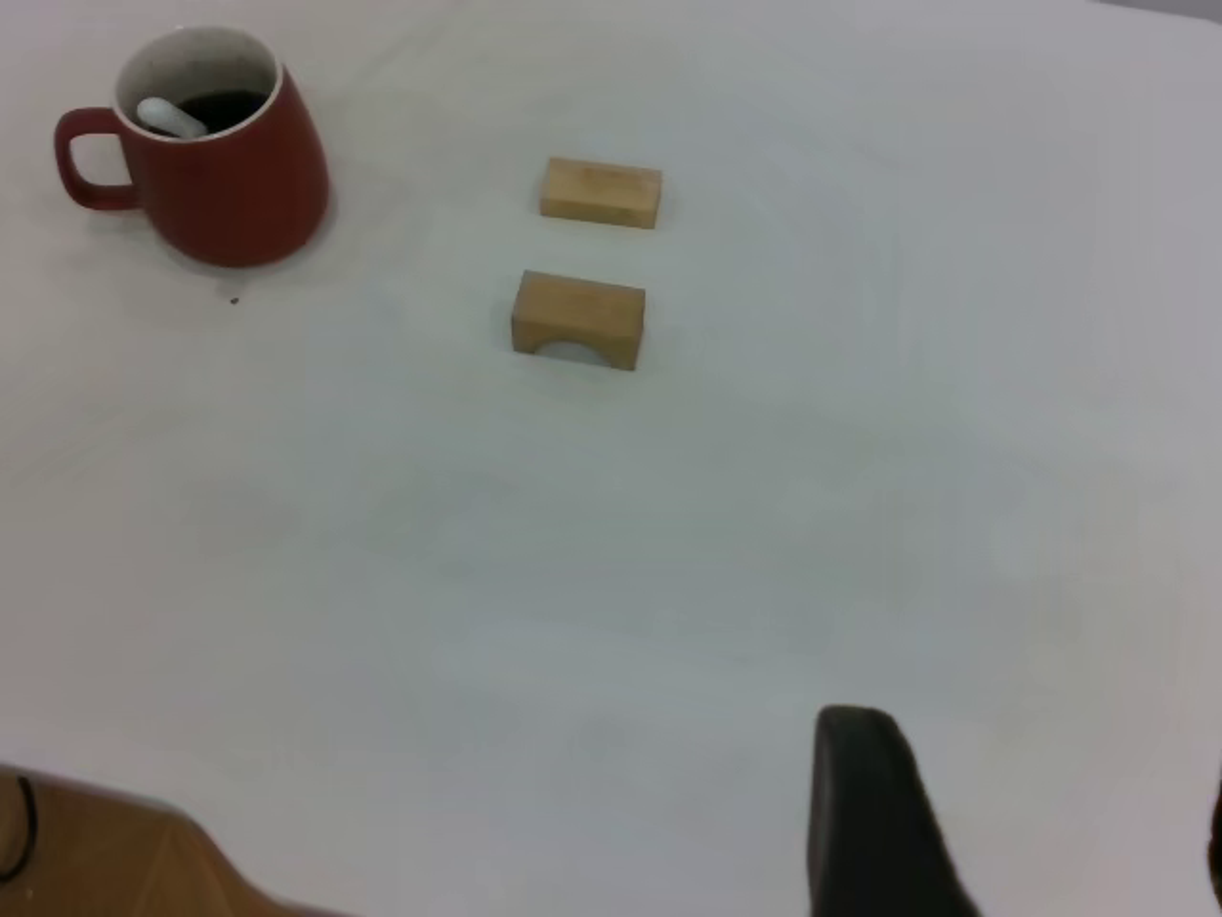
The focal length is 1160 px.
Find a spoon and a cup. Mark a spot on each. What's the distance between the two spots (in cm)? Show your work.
Spoon: at (170, 119), depth ≈ 55.3 cm
Cup: at (222, 172), depth ≈ 53.8 cm
Offset in the image plane ≈ 4.1 cm
Depth offset = 55.3 − 53.8 = 1.5 cm
Distance = √(offset in the image plane² + depth offset²) = √(4.1² + 1.5²) = 4.4 cm
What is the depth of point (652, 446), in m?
0.542
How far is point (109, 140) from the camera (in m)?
0.635
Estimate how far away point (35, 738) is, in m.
0.472
